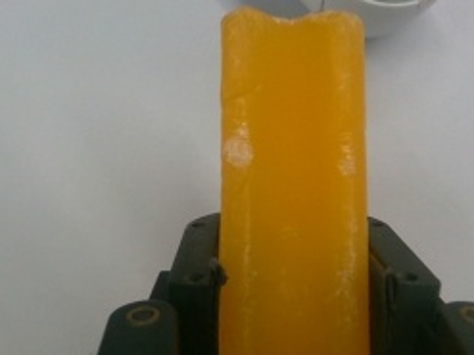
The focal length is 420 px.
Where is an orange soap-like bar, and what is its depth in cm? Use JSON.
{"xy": [292, 246], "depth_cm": 8.2}
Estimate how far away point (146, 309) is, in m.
0.07
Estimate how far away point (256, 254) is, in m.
0.08
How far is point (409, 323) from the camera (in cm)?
7.6
